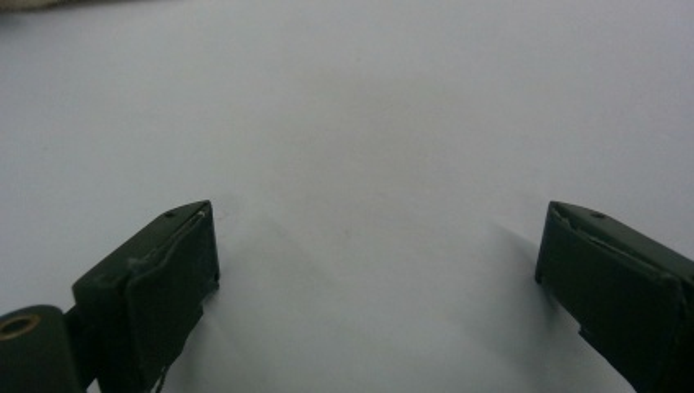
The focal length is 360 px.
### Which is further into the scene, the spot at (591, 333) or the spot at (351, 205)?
The spot at (351, 205)

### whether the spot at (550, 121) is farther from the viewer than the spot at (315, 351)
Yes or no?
Yes

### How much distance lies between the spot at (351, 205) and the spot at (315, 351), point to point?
1.7 inches

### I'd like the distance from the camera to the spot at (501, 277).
3.6 inches

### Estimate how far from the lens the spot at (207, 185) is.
4.2 inches

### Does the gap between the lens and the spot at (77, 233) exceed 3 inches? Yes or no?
Yes

